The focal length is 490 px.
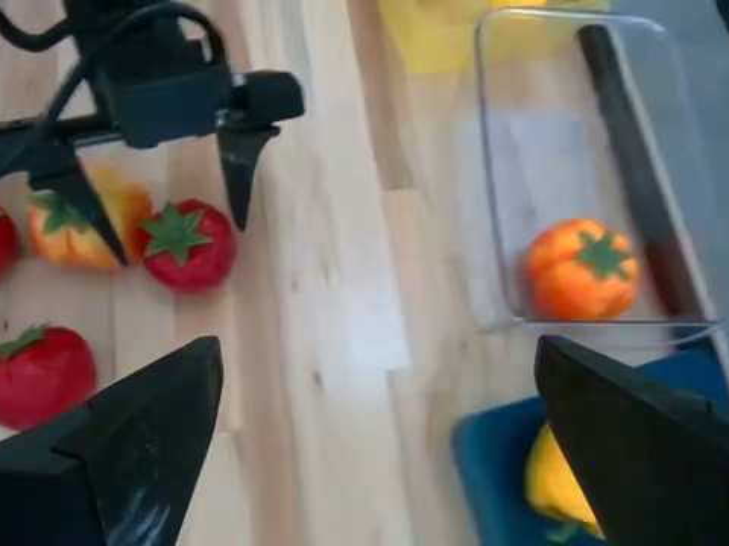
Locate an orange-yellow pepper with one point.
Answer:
[79, 225]

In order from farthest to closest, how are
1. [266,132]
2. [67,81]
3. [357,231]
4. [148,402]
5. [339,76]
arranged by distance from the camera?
1. [339,76]
2. [357,231]
3. [266,132]
4. [67,81]
5. [148,402]

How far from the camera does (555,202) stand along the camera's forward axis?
0.442m

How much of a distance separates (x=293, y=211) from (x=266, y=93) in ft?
0.397

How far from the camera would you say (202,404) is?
91 millimetres

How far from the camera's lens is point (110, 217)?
0.953 feet

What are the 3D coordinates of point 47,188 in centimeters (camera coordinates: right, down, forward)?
(-17.3, -4.6, 25.6)

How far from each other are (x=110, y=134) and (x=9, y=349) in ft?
0.482

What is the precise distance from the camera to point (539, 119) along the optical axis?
1.528 ft

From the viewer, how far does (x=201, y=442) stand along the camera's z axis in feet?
0.298

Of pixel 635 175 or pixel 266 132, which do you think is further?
pixel 635 175

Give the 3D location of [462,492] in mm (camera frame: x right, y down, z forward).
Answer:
(71, 160, 360)

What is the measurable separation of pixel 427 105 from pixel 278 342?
0.253 m

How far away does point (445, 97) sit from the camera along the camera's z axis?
0.457 meters

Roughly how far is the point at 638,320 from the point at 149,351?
0.395 meters

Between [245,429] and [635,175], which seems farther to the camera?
[635,175]

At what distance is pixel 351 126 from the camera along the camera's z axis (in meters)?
0.433

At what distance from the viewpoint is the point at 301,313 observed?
379 millimetres
